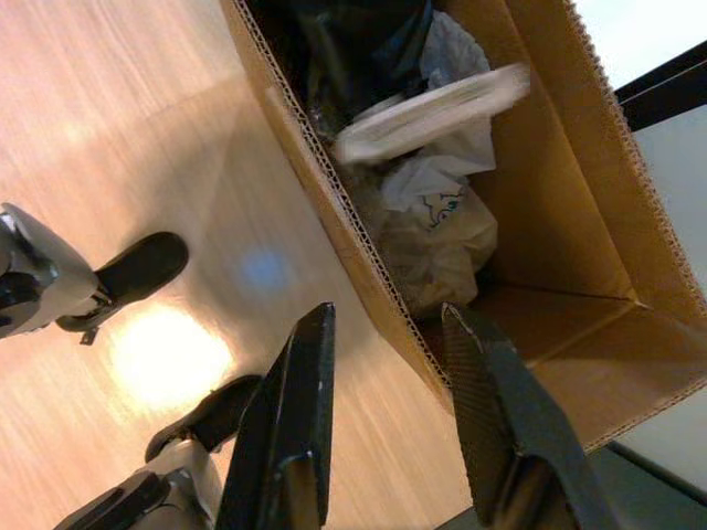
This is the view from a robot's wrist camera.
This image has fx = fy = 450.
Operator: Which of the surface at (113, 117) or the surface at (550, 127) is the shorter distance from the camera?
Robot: surface at (550, 127)
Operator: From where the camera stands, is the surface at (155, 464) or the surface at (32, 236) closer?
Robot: surface at (32, 236)
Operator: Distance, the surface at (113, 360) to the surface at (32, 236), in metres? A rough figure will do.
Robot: 0.34
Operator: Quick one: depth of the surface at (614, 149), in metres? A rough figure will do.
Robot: 0.27
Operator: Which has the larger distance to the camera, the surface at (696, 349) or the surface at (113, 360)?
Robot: surface at (113, 360)
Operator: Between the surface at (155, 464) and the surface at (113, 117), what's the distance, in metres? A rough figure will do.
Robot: 0.45
